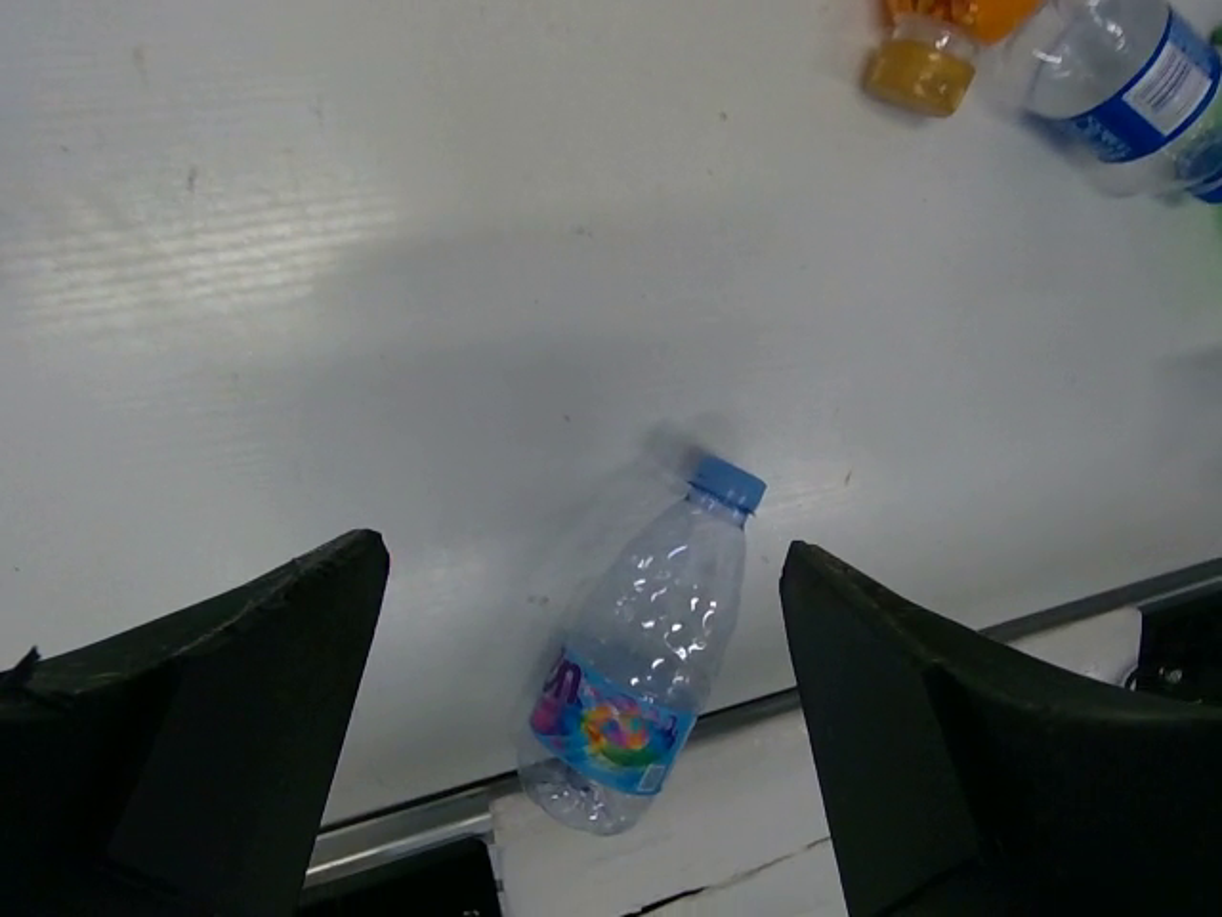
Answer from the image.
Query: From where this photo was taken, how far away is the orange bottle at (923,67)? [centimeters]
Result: 30 cm.
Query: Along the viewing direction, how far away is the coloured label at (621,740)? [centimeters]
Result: 29 cm.
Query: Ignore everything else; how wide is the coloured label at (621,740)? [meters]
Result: 0.04 m.
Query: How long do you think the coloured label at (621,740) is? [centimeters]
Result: 6 cm.
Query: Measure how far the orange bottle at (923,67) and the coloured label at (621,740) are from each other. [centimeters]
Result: 29 cm.
